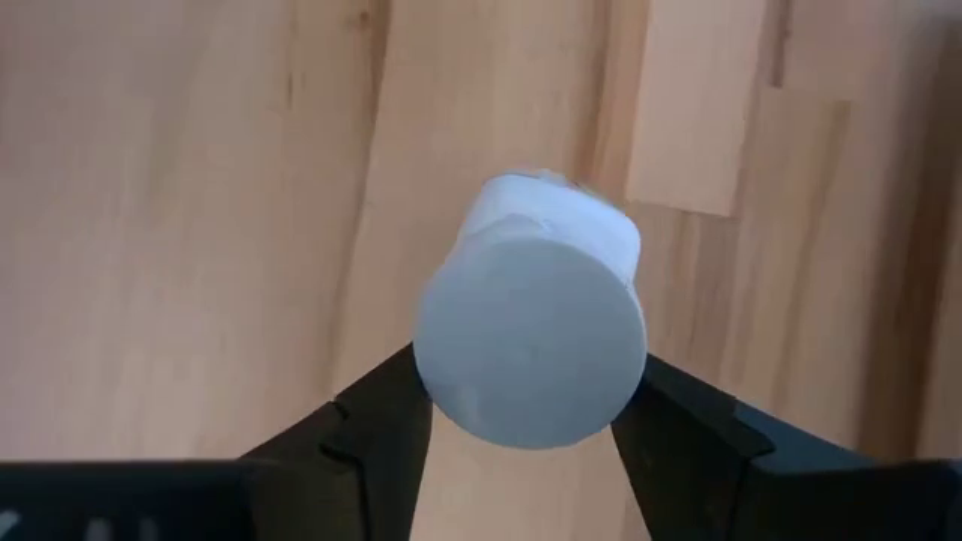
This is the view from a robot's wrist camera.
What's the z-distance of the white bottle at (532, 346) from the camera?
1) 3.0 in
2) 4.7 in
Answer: 1
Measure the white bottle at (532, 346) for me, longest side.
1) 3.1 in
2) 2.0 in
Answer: 2
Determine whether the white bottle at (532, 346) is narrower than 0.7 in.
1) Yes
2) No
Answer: 2
